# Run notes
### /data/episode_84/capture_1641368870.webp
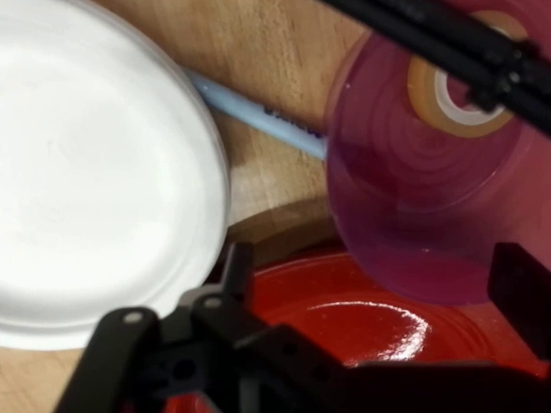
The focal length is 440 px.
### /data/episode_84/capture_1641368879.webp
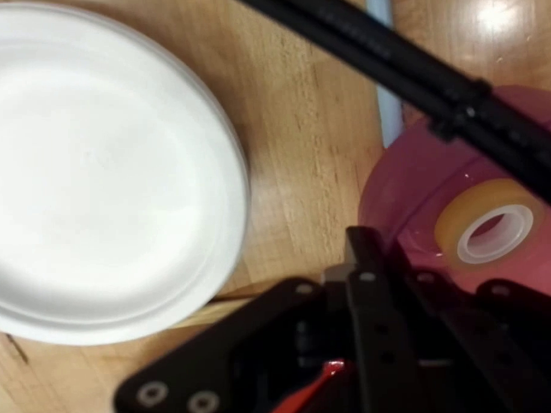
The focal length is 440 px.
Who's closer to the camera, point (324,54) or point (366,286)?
Point (366,286).

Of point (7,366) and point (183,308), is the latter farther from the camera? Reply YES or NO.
NO.

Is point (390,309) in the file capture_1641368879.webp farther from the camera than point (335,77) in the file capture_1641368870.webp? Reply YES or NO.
NO.

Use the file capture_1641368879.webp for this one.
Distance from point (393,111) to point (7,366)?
25.8 cm.

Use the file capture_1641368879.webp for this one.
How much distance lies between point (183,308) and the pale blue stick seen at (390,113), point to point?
13.5 cm.

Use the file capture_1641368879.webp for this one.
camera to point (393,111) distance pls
19.9 cm.

